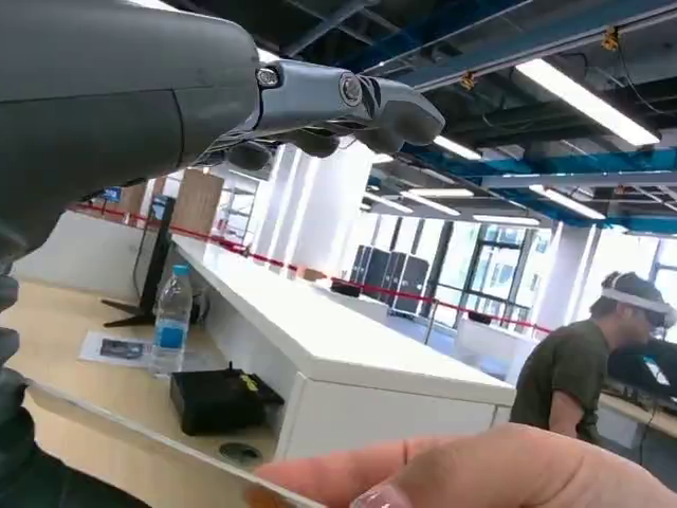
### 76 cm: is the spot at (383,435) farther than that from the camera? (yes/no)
No

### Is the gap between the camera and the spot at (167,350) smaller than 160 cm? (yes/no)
Yes

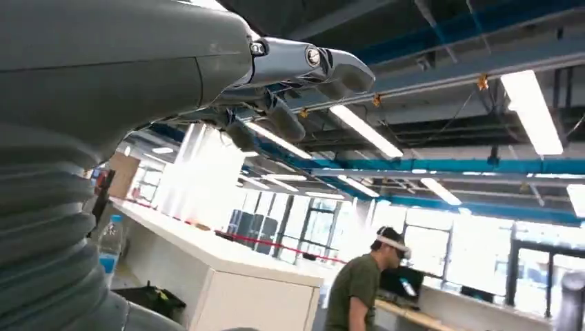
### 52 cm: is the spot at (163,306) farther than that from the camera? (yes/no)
Yes

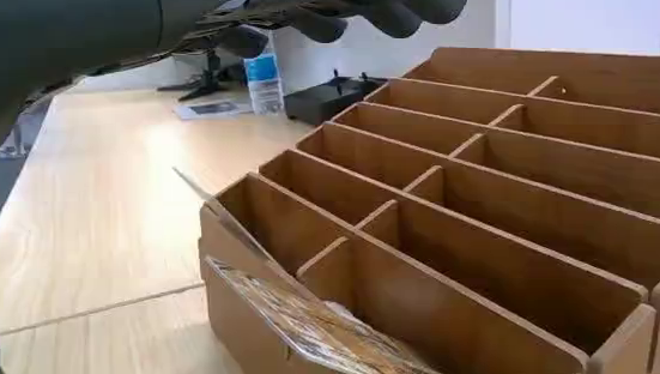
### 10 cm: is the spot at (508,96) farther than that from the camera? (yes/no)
Yes

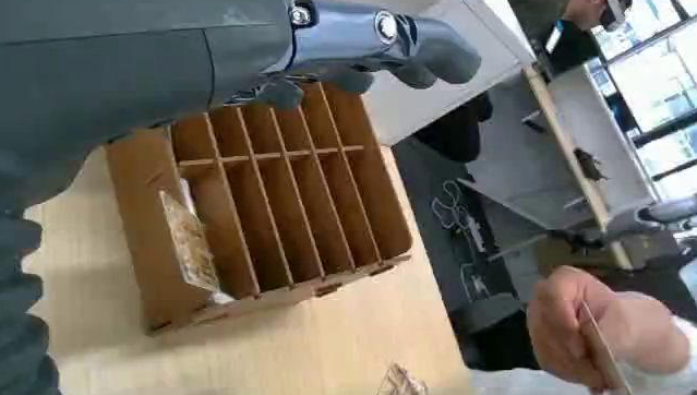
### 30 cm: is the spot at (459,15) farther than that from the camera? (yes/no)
Yes

